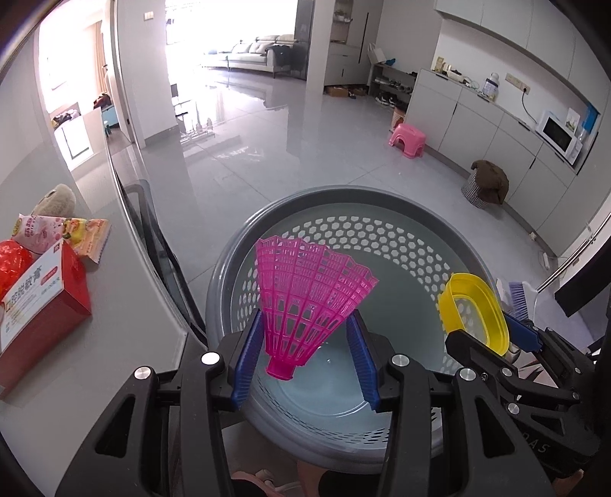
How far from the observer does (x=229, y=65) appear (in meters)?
3.67

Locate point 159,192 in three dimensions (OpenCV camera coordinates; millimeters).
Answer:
(-939, -405, 1256)

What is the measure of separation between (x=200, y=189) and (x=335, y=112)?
6.010 ft

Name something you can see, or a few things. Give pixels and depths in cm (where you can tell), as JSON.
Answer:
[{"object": "grey perforated basket", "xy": [382, 199], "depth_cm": 24.2}, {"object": "pink plastic shuttlecock", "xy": [305, 294], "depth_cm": 10.6}, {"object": "red box", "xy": [46, 306]}, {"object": "pink stool", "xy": [408, 139], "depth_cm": 172.0}, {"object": "yellow container", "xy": [474, 310], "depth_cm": 15.0}, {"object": "plush toy", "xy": [55, 199]}]

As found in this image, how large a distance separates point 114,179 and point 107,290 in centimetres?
16.1

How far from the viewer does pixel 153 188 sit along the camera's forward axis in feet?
4.21

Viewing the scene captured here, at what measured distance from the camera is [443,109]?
150.6cm

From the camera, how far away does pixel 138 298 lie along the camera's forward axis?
121 mm

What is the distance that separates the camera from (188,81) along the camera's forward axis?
336.2 cm

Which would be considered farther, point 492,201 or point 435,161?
point 435,161

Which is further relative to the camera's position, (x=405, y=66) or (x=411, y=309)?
(x=405, y=66)

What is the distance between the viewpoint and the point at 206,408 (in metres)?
0.05

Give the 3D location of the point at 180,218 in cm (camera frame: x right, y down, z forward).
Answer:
(-68.6, -20.5, 114.0)

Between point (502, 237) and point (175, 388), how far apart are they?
1996 mm

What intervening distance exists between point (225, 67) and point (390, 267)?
5937 millimetres

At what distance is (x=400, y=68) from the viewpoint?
8.340ft

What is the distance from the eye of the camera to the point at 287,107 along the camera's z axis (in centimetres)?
227.6

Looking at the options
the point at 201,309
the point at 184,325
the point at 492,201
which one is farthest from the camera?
the point at 492,201
